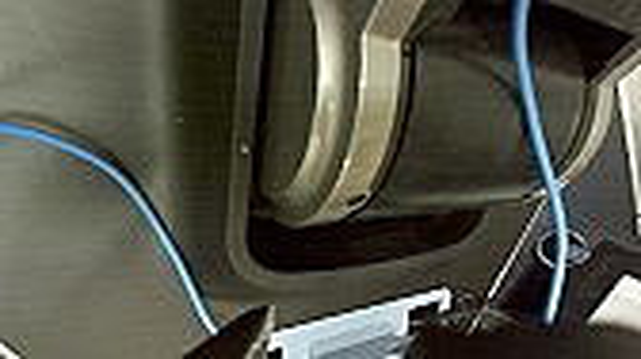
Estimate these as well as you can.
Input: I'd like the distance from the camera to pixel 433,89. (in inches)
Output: It's roughly 5.0 inches from the lens.
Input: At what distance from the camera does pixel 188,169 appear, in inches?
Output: It's roughly 7.1 inches from the lens.
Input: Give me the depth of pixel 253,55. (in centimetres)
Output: Roughly 15.1 centimetres.
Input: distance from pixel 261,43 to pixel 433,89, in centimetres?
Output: It comes to 7.7 centimetres.
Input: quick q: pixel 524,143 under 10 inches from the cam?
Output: yep
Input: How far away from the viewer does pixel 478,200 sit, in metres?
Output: The depth is 0.183 metres.
